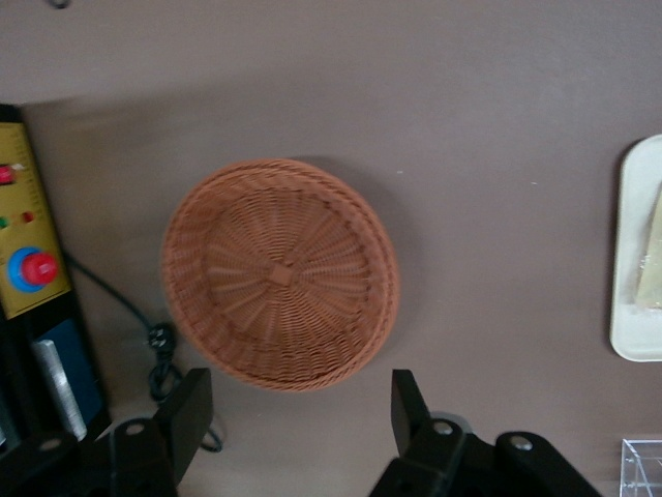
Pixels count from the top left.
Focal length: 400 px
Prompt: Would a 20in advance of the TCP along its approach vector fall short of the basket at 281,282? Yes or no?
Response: no

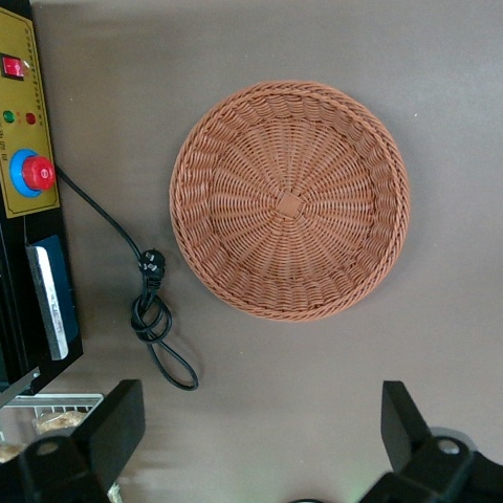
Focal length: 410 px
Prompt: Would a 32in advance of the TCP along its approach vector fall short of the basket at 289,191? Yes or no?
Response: no

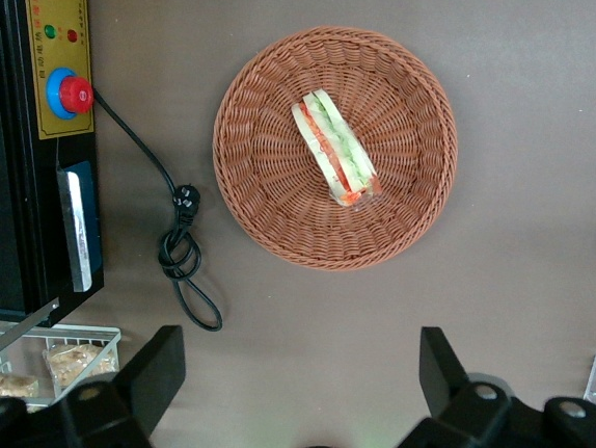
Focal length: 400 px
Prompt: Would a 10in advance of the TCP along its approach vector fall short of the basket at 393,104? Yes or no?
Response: yes

